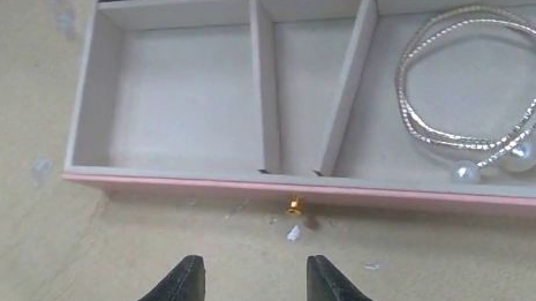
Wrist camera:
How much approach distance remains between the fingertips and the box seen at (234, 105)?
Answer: 10.5 cm.
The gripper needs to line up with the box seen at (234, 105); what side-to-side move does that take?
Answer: Left by 1.0 cm.
